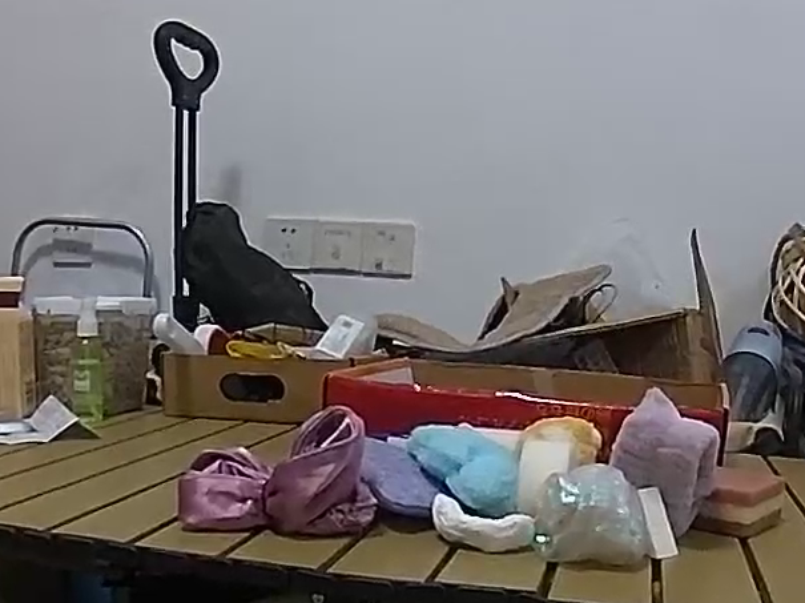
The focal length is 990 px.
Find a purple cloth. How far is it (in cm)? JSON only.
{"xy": [230, 494], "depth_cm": 58.5}
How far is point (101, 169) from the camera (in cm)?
164.8
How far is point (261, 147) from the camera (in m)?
1.597
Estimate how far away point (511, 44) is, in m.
1.500
